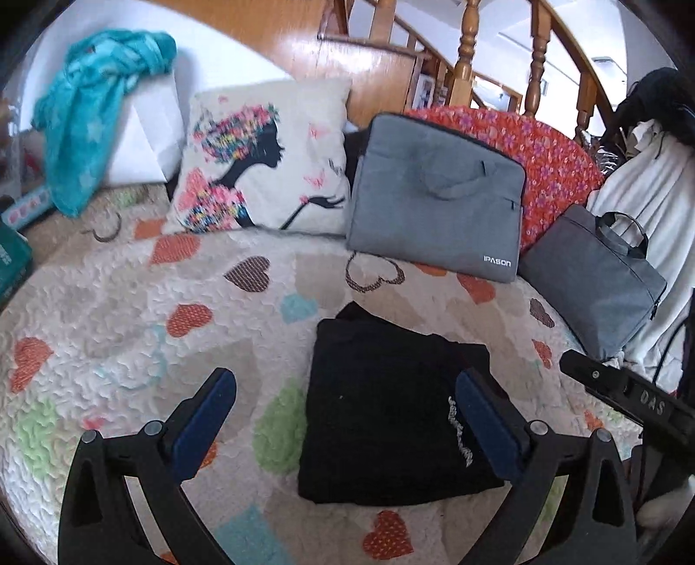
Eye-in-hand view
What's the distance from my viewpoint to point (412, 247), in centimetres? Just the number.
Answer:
48.1
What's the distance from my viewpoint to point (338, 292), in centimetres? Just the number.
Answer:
39.3
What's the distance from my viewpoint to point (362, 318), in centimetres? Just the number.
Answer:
31.6
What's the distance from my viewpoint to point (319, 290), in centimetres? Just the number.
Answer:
39.0
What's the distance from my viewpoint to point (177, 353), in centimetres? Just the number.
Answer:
25.4
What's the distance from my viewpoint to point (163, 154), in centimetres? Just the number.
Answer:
45.6
